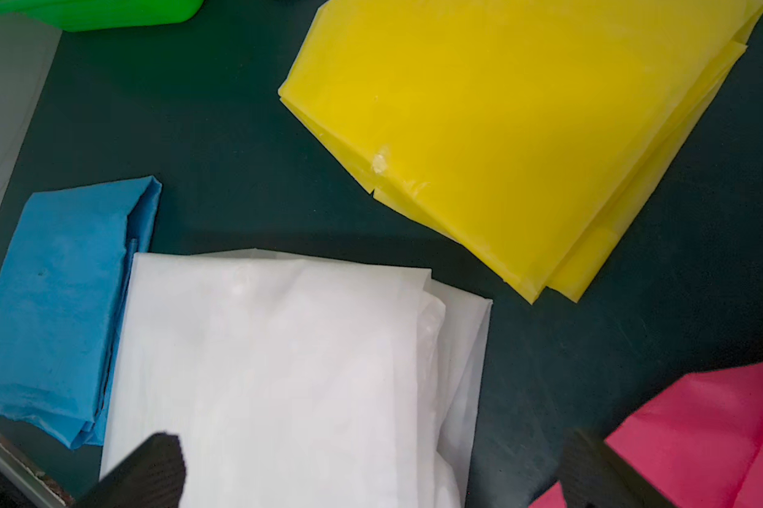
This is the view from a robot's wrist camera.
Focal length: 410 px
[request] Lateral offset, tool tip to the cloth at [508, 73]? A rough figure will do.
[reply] 4 inches to the right
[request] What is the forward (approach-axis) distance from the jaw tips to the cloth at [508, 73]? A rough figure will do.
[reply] 9 inches
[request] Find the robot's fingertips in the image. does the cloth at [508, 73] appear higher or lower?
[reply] higher
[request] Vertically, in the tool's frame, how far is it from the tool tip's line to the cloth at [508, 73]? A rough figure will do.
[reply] 2 inches up
